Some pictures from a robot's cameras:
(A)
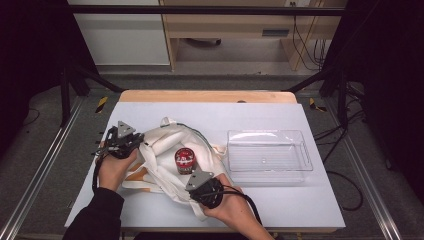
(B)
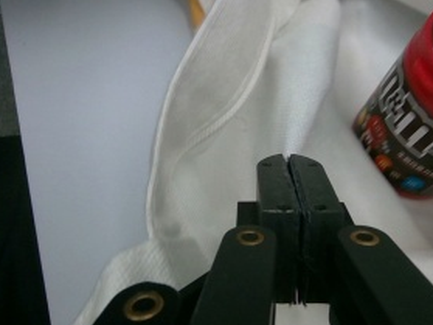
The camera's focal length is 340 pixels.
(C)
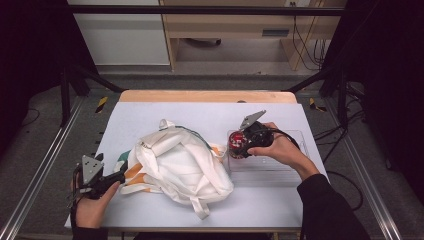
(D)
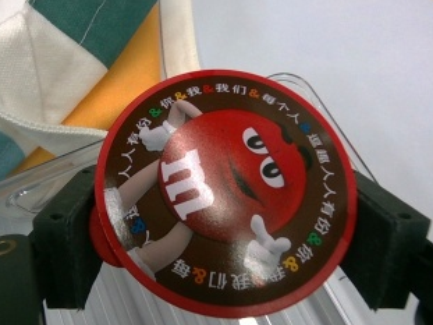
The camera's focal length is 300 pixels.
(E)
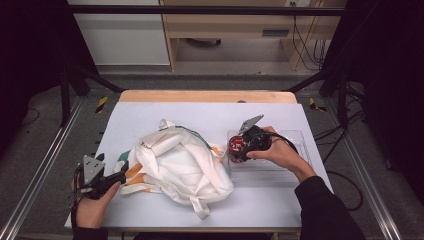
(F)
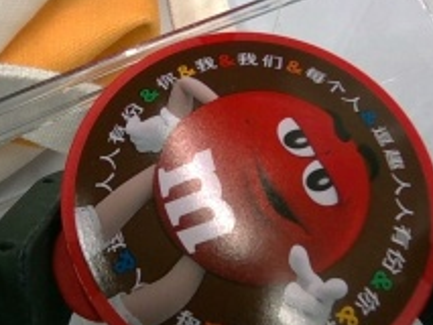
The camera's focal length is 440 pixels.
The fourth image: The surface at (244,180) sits 7.8 centimetres from the camera.
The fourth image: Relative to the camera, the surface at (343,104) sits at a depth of 21.5 centimetres.
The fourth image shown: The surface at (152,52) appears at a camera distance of 17.1 centimetres.
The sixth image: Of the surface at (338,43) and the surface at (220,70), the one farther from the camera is the surface at (338,43).
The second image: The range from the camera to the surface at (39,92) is 18.8 centimetres.
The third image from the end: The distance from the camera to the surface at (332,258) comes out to 7.4 centimetres.
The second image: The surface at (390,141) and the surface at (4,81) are 106.3 centimetres apart.
